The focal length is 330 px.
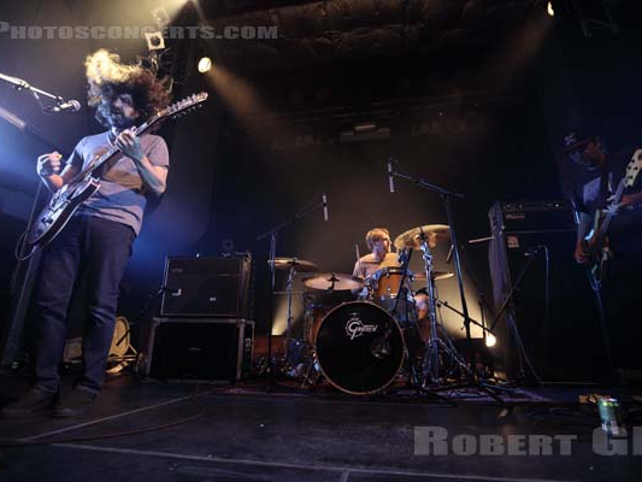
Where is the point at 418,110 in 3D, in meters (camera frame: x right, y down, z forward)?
(1.67, -2.23, 5.66)

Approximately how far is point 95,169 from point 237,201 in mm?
4120

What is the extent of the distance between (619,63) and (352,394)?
4.99 metres

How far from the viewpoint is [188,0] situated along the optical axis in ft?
15.2

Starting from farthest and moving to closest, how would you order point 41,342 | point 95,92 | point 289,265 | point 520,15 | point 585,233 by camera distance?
point 520,15, point 289,265, point 585,233, point 95,92, point 41,342

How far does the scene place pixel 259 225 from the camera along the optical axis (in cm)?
593

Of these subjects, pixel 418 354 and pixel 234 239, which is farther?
pixel 234 239

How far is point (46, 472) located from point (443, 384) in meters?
3.00

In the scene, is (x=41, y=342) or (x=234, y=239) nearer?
(x=41, y=342)

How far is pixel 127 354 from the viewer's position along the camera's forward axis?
448 cm

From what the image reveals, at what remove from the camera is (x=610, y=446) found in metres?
1.26

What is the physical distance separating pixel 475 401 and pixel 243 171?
532cm

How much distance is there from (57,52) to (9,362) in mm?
3560

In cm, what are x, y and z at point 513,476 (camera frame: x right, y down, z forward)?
(57, 70, 98)

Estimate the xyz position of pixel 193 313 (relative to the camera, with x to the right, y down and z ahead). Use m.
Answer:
(-1.36, 0.78, 3.58)

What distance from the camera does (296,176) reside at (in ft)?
20.2

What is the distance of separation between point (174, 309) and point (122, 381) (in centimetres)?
78

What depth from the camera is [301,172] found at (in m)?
6.16

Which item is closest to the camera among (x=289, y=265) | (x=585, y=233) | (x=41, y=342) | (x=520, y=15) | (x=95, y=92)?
(x=41, y=342)

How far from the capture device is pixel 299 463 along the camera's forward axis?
108cm

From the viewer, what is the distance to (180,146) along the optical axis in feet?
15.7

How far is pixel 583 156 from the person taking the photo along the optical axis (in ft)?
9.44

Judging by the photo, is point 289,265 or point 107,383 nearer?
point 107,383
